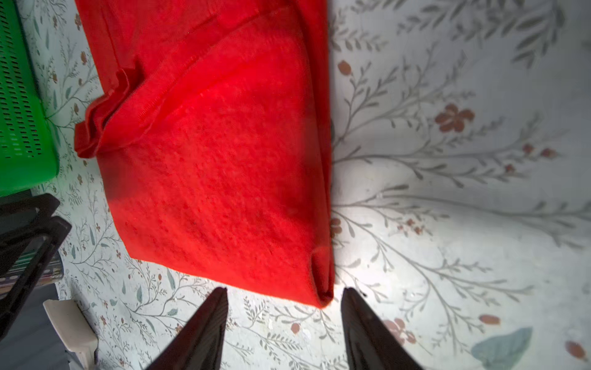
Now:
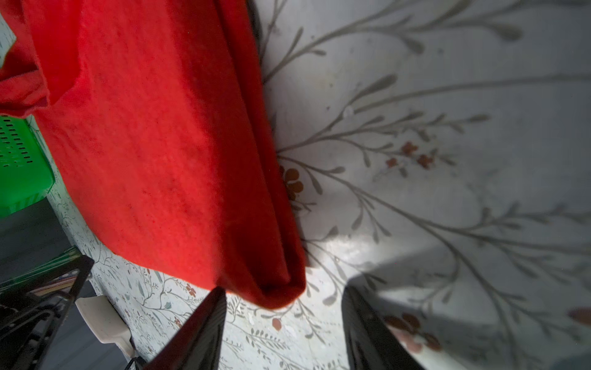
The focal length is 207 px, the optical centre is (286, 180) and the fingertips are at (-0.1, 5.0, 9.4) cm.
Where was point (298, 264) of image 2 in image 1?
[331, 280]
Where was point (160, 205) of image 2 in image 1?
[244, 228]
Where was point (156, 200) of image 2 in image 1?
[239, 224]
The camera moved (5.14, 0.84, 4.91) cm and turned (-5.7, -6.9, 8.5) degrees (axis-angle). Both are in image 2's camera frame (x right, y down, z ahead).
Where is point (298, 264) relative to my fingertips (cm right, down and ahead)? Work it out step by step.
In image 1: (331, 280)
Lens distortion: small
Corrected for the turn = (331, 280) rotated by (5.7, 6.9, -8.5) degrees = (368, 250)
Parallax in x = 368 - 298 = 70 px
Pixels from centre = 368 - 286 = 82 px
Depth = (focal length * move right - pixels from centre * move ahead) / parallax = (207 * 5.14 - 82 * 4.91) / 70 = (1063.98 - 402.62) / 70 = 661.36 / 70 = 9.4 cm
Right of the camera ≈ 0.6 cm
Down from the camera ≈ 3.6 cm
From the fingertips = (right, down, depth) - fingertips = (0.6, 3.6, 9.4) - (-0.1, 5.0, 9.4) = (0.7, -1.4, 0.0) cm
Between the fingers? maybe
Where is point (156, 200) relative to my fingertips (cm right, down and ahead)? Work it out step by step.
In image 1: (239, 224)
Lens distortion: small
Corrected for the turn = (239, 224) rotated by (5.7, 6.9, -8.5) degrees = (270, 207)
Parallax in x = 270 - 156 = 114 px
Pixels from centre = 270 - 286 = -16 px
Depth = (focal length * move right - pixels from centre * move ahead) / parallax = (207 * 5.14 - (-16) * 4.91) / 114 = (1063.98 - (-78.56)) / 114 = 1142.54 / 114 = 10.0 cm
Right of the camera = (x - centre x) * depth / focal length = (156 - 286) * 10.0 / 207 = -6.3 cm
Down from the camera = (y - centre y) * depth / focal length = (200 - 180) * 10.0 / 207 = 1.0 cm
From the fingertips = (right, down, depth) - fingertips = (-6.3, 1.0, 10.0) - (-0.1, 5.0, 9.4) = (-6.2, -4.0, 0.6) cm
Between the fingers? no
